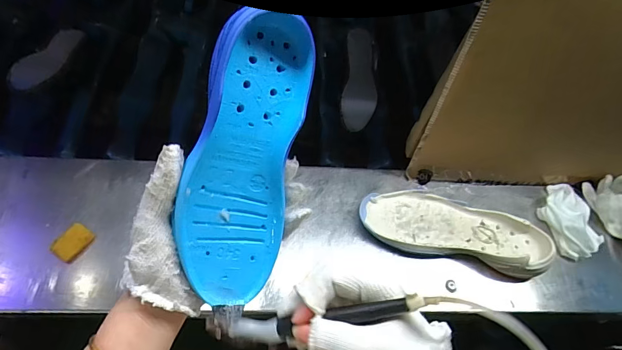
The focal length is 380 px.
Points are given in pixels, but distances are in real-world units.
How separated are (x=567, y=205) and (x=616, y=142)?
0.12 m

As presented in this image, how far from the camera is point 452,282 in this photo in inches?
22.39

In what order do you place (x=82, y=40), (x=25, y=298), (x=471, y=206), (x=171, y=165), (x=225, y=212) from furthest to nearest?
1. (x=82, y=40)
2. (x=471, y=206)
3. (x=25, y=298)
4. (x=225, y=212)
5. (x=171, y=165)

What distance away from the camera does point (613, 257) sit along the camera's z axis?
641 millimetres

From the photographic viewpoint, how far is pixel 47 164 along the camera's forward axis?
0.62 meters

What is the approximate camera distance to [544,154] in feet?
2.09

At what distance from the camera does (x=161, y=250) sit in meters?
0.30

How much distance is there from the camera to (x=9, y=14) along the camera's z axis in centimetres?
86.1

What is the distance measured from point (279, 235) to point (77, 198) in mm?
427

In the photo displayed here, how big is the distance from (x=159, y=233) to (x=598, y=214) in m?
0.69

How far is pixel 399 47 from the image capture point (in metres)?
0.92

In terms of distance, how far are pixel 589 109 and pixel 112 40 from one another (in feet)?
3.08

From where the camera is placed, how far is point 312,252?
1.900 ft

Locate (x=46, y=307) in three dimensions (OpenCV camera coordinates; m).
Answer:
(-0.356, 0.178, 0.519)

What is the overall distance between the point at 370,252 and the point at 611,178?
17.28 inches

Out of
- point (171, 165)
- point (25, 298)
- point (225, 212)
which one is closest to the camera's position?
point (171, 165)

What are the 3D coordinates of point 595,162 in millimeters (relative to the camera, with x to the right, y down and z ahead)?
(468, -20, 633)

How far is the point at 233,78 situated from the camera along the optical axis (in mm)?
293

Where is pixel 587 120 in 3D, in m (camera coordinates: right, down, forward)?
(0.412, -0.082, 0.574)

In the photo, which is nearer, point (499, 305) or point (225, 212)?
point (225, 212)

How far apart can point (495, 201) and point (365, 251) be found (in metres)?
0.25

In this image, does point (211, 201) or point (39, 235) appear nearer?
point (211, 201)

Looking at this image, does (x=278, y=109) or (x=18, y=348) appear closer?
(x=278, y=109)
